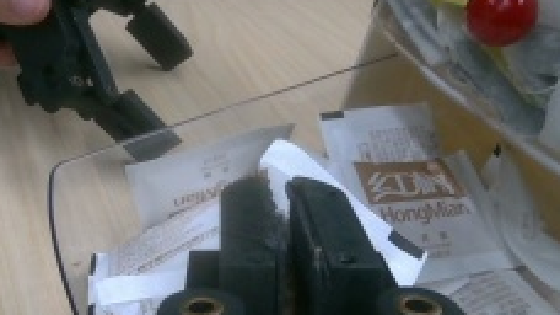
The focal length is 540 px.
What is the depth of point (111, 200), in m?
0.20
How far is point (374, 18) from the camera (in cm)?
19.6
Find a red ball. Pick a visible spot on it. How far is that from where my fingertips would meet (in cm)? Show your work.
Where the fingertips would meet: at (269, 215), depth: about 11.2 cm
Red ball: at (504, 3), depth: about 13.3 cm
Forward = object depth - fingertip depth = 13.3 - 11.2 = 2.1 cm
Right of the fingertips: about 6.1 cm
Down from the fingertips: about -5.2 cm
Straight-line distance = sqrt(forward^2 + right^2 + down^2) = sqrt(2.1^2 + 6.1^2 + (-5.2)^2) = 8.3 cm
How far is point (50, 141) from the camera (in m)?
0.28
